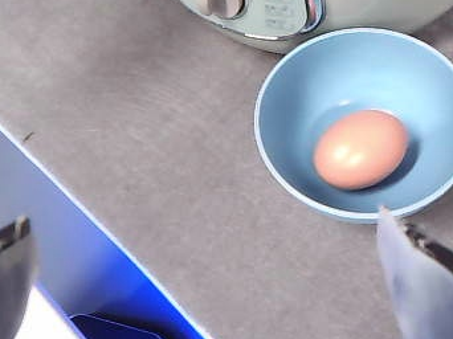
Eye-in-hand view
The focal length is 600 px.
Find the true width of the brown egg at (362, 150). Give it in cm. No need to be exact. Roughly 6 cm.
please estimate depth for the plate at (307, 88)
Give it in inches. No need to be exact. About 15 in from the camera.
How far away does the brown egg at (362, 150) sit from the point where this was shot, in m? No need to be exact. I'd estimate 0.34 m.
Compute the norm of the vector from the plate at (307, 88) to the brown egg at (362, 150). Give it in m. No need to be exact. Best guess: 0.06 m.
